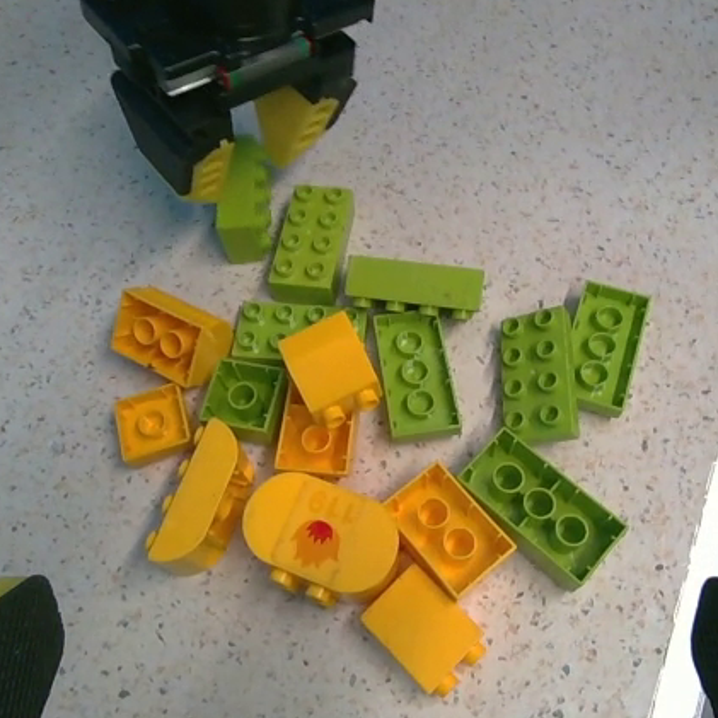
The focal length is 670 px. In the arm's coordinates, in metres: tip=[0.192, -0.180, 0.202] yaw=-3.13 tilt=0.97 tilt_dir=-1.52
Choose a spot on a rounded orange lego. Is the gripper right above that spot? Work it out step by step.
Rounded orange lego: pixel (319, 541)
Spot straight below the gripper: (404, 690)
Gap right in the picture ≈ -0.031 m
Gap up in the picture ≈ 0.051 m
Picture right, in the arm's axes = (cos(yaw), sin(yaw)) = (cos(-3.13), sin(-3.13)) = (-1.000, -0.012)
Picture up, in the arm's axes = (-sin(yaw), cos(yaw)) = (0.012, -1.000)
Move = gap right · picture right + gap up · picture up = -0.031 · (-1.000, -0.012) + 0.051 · (0.012, -1.000) = (0.032, -0.051) m
Target = tip + move = (0.192, -0.180) + (0.032, -0.051) = (0.224, -0.231) m
Length of the move = √(0.032² + (-0.051)²) = 0.060 m
Lined up (within 0.02 m)? 0.060 ≥ 0.02, so no
